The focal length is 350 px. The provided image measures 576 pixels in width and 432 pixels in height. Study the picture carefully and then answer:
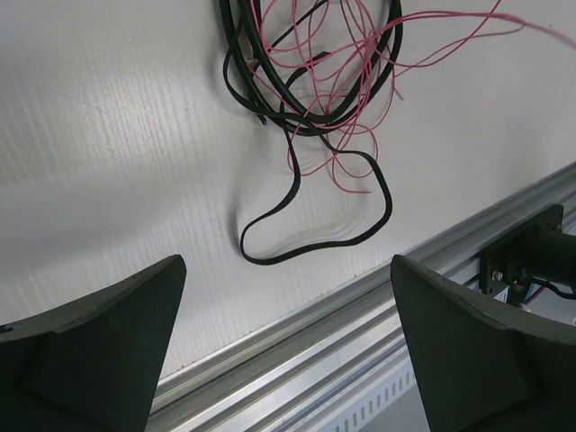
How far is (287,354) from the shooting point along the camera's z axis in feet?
0.902

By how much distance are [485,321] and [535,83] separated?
1.419 ft

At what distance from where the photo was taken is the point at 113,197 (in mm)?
181

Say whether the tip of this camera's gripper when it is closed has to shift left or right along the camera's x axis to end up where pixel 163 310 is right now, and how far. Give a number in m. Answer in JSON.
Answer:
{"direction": "left", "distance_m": 0.044}

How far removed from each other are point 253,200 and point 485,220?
307 millimetres

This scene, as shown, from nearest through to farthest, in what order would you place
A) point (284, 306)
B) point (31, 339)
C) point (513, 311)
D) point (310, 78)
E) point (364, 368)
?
point (31, 339), point (513, 311), point (310, 78), point (284, 306), point (364, 368)

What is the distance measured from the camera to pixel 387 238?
0.310 meters

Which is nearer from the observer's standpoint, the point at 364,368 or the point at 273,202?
the point at 273,202

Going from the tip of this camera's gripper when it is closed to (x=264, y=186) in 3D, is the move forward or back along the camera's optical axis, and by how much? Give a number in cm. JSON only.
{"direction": "forward", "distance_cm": 7.9}

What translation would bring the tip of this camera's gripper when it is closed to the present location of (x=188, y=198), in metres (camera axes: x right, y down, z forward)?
(-0.057, -0.030, 0.053)

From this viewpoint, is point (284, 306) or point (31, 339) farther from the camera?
point (284, 306)

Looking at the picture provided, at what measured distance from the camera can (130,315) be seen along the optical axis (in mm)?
100

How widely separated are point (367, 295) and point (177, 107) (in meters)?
0.221

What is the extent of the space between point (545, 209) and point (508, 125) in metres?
0.170

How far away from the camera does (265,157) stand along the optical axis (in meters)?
0.224

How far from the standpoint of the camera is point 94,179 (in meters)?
0.174

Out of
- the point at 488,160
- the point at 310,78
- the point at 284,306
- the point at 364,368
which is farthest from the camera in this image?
the point at 488,160

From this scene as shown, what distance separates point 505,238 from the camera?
0.428m

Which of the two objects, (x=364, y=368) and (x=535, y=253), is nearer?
(x=364, y=368)

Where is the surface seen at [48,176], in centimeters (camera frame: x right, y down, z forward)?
(-11.3, -2.1, 16.3)

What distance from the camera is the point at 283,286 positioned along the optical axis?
0.257 m

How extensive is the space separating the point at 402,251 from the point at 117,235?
24.2 centimetres

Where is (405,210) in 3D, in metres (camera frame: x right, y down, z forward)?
(0.103, -0.010, 0.316)

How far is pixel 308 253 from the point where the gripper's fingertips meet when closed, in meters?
0.115

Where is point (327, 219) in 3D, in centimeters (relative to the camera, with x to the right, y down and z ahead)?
(2.8, -0.2, 26.5)

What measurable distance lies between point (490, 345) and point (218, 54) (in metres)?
0.186

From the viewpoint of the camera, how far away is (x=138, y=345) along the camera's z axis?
4.14 inches
